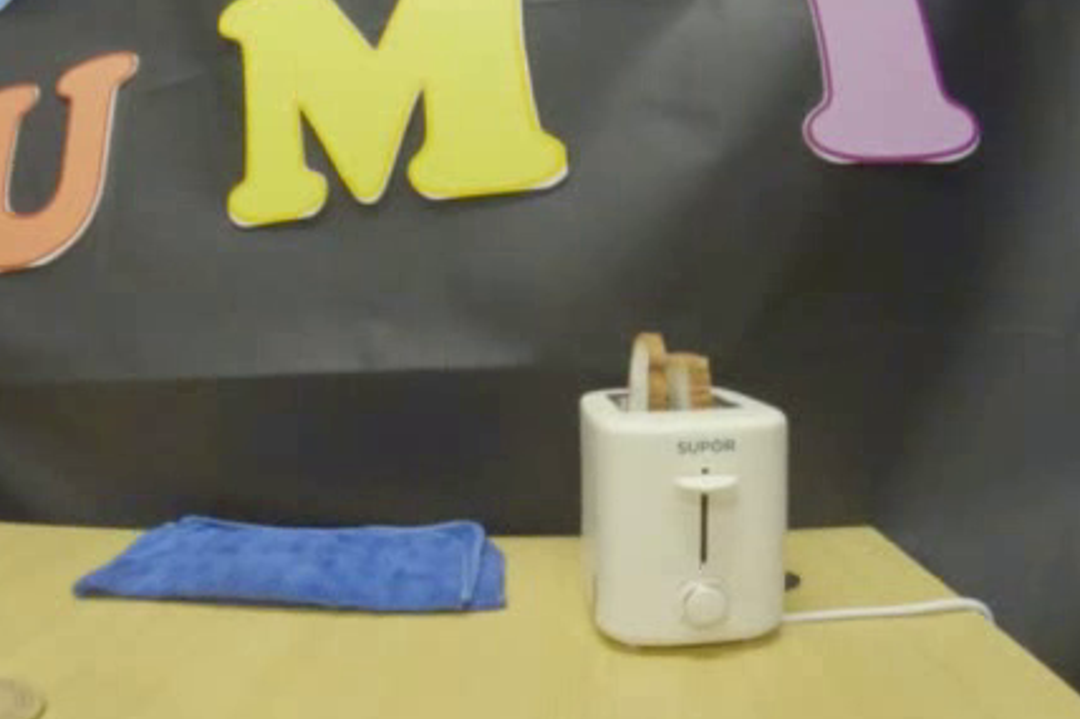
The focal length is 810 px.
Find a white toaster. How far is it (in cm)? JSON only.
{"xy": [682, 467], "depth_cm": 45.9}
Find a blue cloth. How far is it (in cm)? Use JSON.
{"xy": [223, 563], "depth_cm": 67.1}
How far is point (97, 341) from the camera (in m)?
0.869
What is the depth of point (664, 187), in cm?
62.7
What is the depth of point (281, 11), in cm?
75.2
